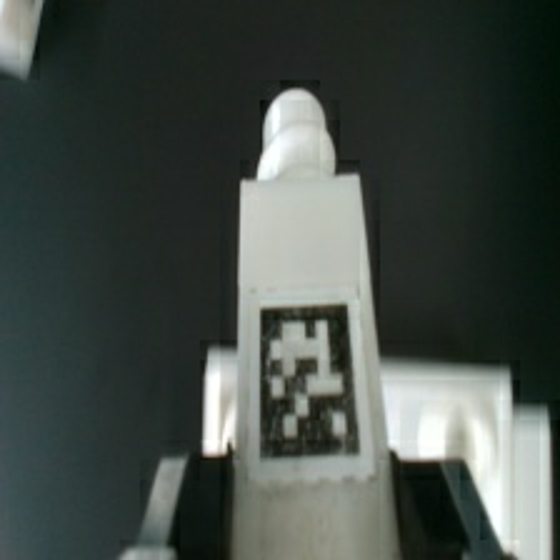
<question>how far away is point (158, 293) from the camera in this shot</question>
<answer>23.0 cm</answer>
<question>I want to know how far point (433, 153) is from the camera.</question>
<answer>25.0 cm</answer>
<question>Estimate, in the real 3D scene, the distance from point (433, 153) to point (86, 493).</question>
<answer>23.5 cm</answer>
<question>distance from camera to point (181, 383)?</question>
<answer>22.9 cm</answer>
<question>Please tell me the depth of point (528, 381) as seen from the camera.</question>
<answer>25.0 cm</answer>
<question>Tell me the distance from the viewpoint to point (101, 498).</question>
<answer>22.3 cm</answer>
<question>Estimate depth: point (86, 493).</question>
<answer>22.2 cm</answer>
